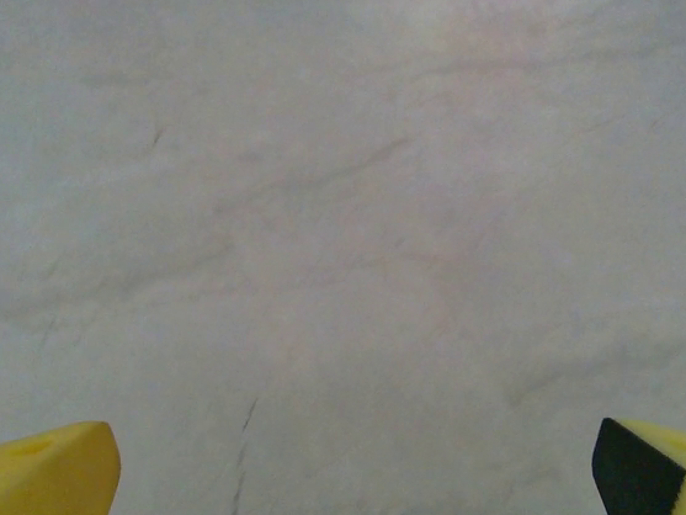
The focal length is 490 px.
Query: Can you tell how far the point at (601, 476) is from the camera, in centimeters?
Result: 9.1 centimeters
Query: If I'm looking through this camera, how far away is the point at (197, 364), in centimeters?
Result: 16.5 centimeters
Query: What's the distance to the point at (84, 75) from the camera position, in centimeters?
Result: 28.4 centimeters
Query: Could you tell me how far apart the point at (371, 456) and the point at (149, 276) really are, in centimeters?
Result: 11.0 centimeters
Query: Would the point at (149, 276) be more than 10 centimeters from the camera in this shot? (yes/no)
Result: yes
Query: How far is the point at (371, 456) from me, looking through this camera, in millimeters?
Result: 142 millimeters
